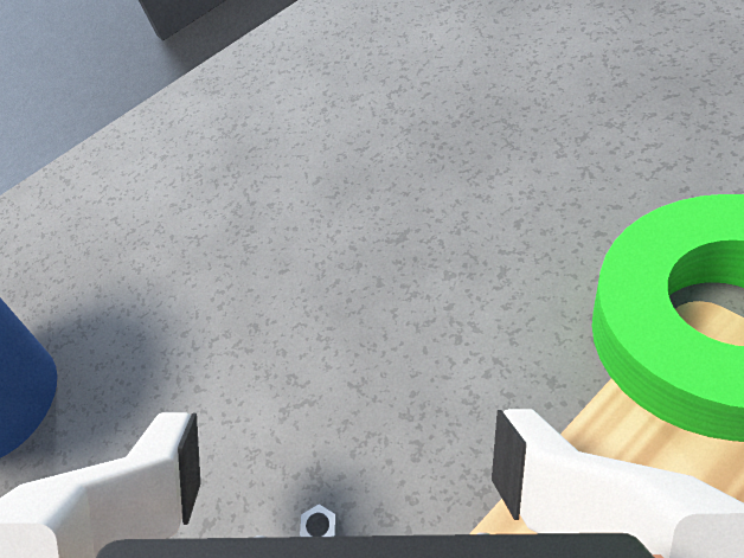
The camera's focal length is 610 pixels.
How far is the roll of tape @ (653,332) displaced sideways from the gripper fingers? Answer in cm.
8 centimeters to the right
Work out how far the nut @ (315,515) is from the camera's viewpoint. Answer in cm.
17 centimeters
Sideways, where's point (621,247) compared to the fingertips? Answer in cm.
8 centimeters to the right
